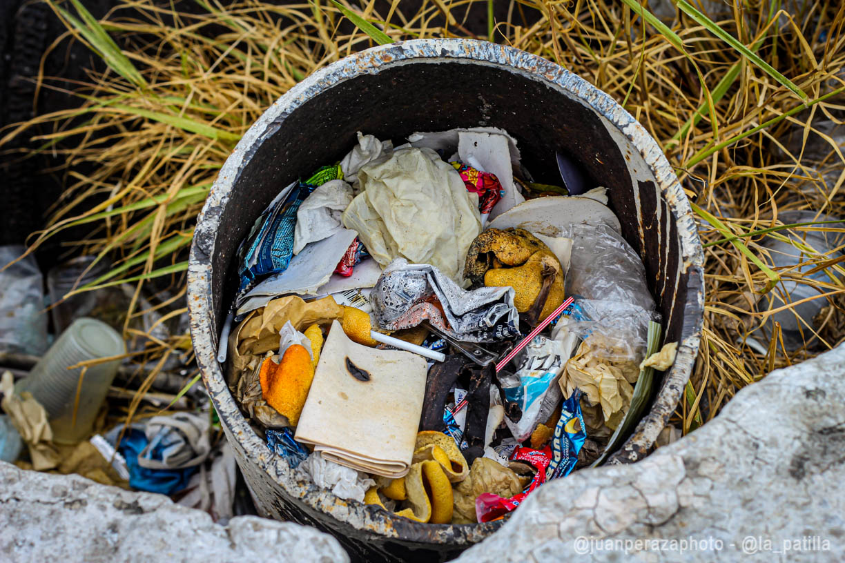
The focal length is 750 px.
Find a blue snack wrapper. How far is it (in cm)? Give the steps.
Location: (277, 230)
Edges: (238, 290), (323, 166)
Span in pixels = √((323 − 238)² + (290 − 166)²) = 150 px
Physical span ≈ 13.6 cm
Distance = focal length × physical span / span in pixels = 750 × 13.6 / 150 = 68.0 cm
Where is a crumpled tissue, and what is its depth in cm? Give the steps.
Location: (442, 304)
Edges: (373, 289), (517, 321)
Span in pixels = √((517 − 373)² + (321 − 289)²) = 148 px
Physical span ≈ 13.2 cm
Distance = focal length × physical span / span in pixels = 750 × 13.2 / 148 = 66.9 cm
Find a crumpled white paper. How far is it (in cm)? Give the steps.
Location: (415, 211)
Edges: (358, 177), (468, 245)
Span in pixels = √((468 − 358)² + (245 − 177)²) = 129 px
Physical span ≈ 12.4 cm
Distance = focal length × physical span / span in pixels = 750 × 12.4 / 129 = 72.1 cm
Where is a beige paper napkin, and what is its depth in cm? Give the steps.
Location: (364, 405)
Edges: (335, 321), (376, 475)
Span in pixels = √((376 − 335)² + (475 − 321)²) = 159 px
Physical span ≈ 12.8 cm
Distance = focal length × physical span / span in pixels = 750 × 12.8 / 159 = 60.4 cm
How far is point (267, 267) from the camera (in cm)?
67.6
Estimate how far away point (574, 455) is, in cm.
60.3
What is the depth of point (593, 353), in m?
0.63
